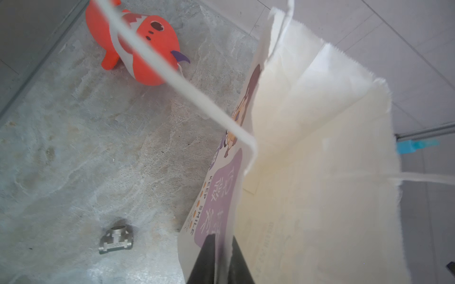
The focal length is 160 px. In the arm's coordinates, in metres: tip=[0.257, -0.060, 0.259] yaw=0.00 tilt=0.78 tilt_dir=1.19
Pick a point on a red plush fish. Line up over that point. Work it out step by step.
Red plush fish: pixel (152, 28)
Where the gripper would land: (218, 242)
Gap right in the image ≈ -0.067 m
Gap up in the image ≈ 0.297 m
Image right, in the arm's axes = (cos(yaw), sin(yaw)) = (cos(0.00), sin(0.00)) = (1.000, 0.000)
Image up, in the arm's axes = (-sin(yaw), cos(yaw)) = (0.000, 1.000)
Move = gap right × image right + gap up × image up = -0.067 × (1.000, 0.000) + 0.297 × (0.000, 1.000) = (-0.067, 0.297) m
Goal = tip + move = (0.257, -0.060) + (-0.067, 0.297) = (0.190, 0.237) m
Distance to move = √((-0.067)² + 0.297²) = 0.304 m
Lined up before moving (within 0.02 m)? 0.304 ≥ 0.02, so no
